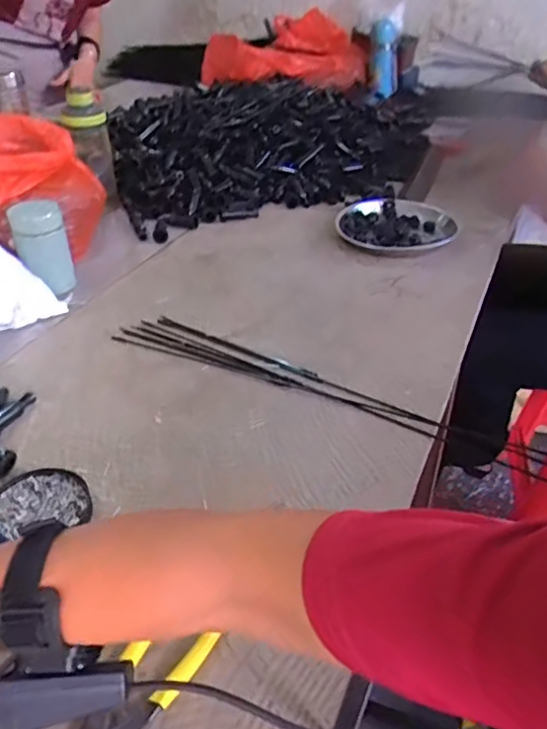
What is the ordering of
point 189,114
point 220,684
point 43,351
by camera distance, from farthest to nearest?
point 189,114 → point 43,351 → point 220,684

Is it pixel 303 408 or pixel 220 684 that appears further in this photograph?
pixel 303 408

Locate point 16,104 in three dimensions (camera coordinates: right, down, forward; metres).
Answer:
(-0.489, -0.495, 1.102)

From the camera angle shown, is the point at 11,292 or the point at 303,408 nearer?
the point at 303,408

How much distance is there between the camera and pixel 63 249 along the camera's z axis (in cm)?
76.0

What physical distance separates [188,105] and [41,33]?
677 millimetres

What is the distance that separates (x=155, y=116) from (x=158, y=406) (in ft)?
2.706

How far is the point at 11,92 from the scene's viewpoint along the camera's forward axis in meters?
1.085

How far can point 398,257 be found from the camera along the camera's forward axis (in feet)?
2.743

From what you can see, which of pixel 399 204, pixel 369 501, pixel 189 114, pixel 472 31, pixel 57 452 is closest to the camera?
pixel 369 501

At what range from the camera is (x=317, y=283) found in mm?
813

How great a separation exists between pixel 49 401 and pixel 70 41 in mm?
1522

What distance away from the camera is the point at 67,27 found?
1680 millimetres

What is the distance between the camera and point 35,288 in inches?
28.81

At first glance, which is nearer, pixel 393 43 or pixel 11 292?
pixel 11 292

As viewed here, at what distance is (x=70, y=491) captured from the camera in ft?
1.622

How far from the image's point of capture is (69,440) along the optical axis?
0.558 metres

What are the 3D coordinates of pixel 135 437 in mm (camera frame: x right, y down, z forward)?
(-132, 70, 556)

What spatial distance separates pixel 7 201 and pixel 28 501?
1.565 feet

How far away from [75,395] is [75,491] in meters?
0.145

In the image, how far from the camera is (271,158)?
3.638ft

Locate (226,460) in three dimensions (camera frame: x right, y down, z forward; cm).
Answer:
(-4.3, 8.8, 52.8)

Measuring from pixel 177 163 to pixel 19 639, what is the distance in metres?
0.912
